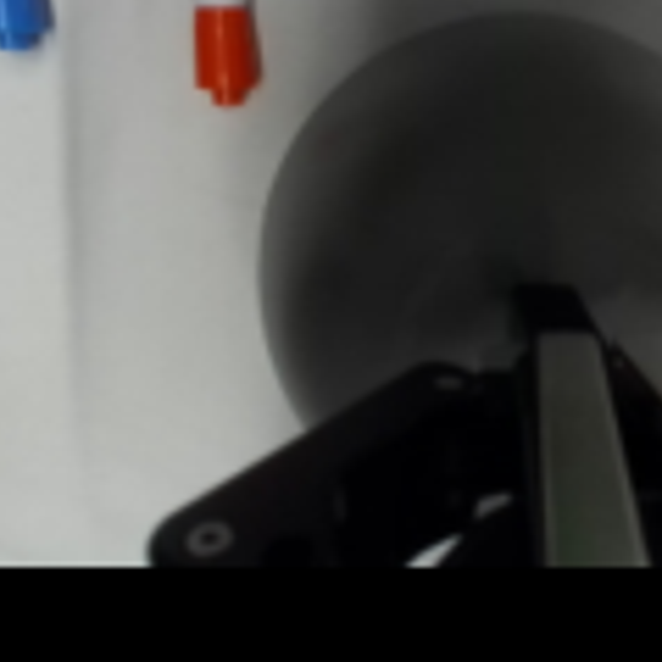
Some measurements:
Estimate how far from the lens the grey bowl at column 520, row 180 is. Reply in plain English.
It's 152 mm away.
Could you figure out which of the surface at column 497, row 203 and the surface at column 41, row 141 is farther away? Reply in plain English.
The surface at column 41, row 141 sits farther back.
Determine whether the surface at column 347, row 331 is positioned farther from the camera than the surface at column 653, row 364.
Yep
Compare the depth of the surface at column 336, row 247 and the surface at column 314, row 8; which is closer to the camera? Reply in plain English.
The surface at column 336, row 247, it seems.
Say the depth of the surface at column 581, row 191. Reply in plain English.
About 150 mm.
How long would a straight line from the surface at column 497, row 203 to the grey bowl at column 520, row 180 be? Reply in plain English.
Somewhere around 8 mm.
